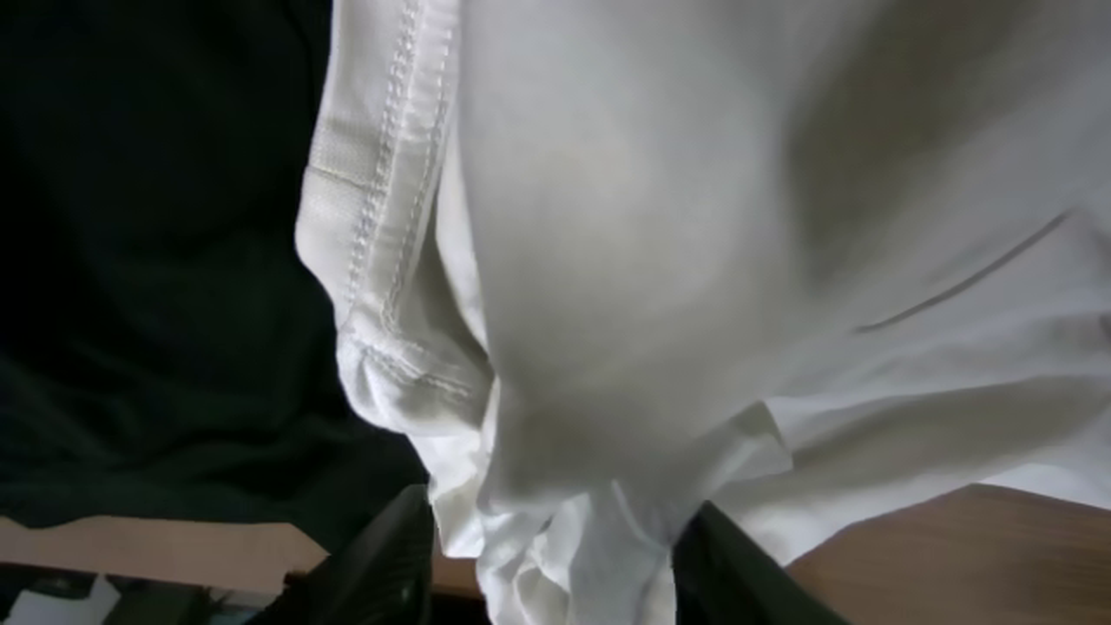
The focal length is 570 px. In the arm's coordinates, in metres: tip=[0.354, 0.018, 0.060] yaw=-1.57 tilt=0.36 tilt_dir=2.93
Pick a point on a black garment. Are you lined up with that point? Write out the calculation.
Black garment: at (176, 415)
Spot straight below the gripper: (575, 248)
Gap right in the picture ≈ -0.147 m
Gap up in the picture ≈ -0.088 m
Picture right, in the arm's axes = (cos(yaw), sin(yaw)) = (cos(-1.57), sin(-1.57)) = (0.001, -1.000)
Picture up, in the arm's axes = (-sin(yaw), cos(yaw)) = (1.000, 0.001)
Move = gap right × picture right + gap up × picture up = -0.147 × (0.001, -1.000) + (-0.088) × (1.000, 0.001) = (-0.088, 0.147) m
Goal = tip + move = (0.354, 0.018) + (-0.088, 0.147) = (0.266, 0.165) m
Length of the move = √((-0.088)² + 0.147²) = 0.171 m
Lined up (within 0.02 m)? 0.171 ≥ 0.02, so no
